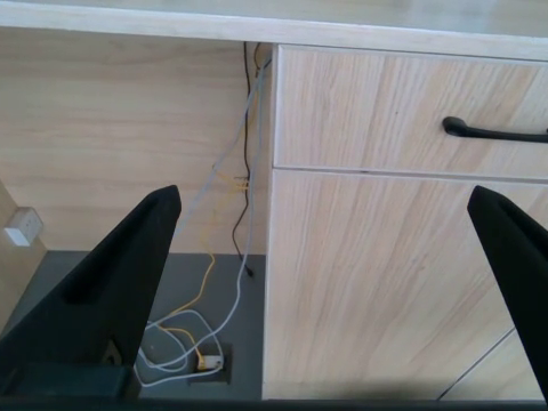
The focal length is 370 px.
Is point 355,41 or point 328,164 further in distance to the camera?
point 328,164

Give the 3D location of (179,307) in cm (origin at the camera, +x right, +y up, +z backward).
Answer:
(-27.4, -30.8, -116.9)

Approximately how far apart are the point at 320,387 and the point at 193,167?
0.622m

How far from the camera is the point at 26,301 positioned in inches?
46.80

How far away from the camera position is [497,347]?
26.98 inches

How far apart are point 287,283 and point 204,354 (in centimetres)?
65.5

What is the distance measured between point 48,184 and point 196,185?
405mm

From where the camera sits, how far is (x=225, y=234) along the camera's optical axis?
4.010 ft

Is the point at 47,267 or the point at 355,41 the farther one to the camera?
the point at 47,267

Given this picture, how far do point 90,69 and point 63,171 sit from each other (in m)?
0.335

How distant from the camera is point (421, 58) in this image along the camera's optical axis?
0.299 metres

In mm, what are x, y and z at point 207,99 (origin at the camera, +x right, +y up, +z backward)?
(-146, 235, -893)

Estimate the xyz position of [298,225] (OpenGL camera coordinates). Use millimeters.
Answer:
(31, -25, -447)

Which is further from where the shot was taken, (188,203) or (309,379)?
(188,203)

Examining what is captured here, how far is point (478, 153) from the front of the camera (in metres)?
0.363

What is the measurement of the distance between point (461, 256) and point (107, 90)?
2.636 feet

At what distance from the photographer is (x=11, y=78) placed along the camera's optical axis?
0.890m

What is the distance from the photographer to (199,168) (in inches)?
40.92

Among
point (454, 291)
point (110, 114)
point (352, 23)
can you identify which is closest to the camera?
point (352, 23)

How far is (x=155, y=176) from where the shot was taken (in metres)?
1.070

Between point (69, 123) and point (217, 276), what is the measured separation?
0.589 metres

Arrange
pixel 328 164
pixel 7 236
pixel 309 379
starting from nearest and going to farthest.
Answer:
pixel 328 164
pixel 309 379
pixel 7 236

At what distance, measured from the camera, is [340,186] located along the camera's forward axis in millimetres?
400
